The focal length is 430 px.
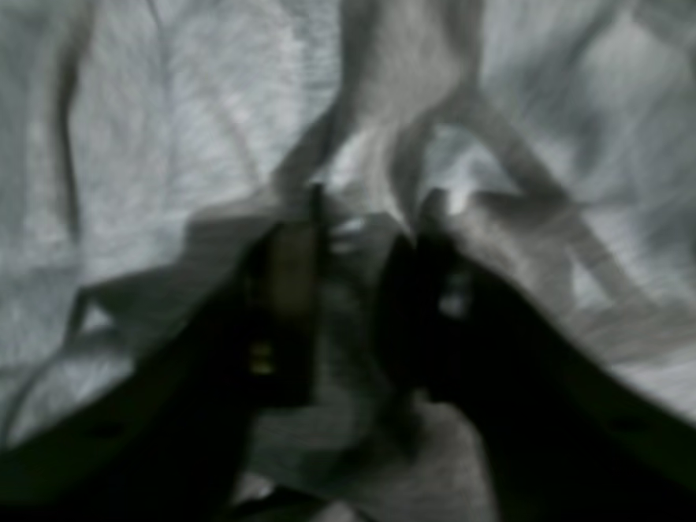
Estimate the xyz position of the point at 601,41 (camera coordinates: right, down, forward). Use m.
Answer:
(0.072, -0.062, 0.119)

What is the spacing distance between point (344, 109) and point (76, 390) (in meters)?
0.10

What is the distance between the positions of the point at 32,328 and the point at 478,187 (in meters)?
0.13

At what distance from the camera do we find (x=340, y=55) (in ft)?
0.34

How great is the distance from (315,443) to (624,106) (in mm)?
126

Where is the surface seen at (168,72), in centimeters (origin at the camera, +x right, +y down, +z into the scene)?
(-5.2, -5.4, 12.6)

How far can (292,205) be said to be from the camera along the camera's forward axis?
0.11 metres

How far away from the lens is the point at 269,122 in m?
0.11

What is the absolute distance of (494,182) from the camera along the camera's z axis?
10.7 cm

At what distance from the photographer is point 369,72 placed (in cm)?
10.3

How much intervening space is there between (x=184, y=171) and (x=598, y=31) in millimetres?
120

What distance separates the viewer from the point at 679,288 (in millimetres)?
126

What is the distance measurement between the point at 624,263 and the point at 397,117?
3.21 inches

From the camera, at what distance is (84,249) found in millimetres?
116

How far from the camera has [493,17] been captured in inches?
4.72

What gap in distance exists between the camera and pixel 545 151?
121 mm

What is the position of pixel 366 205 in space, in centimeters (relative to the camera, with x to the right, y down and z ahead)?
(0.5, -1.3, 10.4)

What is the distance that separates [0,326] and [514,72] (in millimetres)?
167
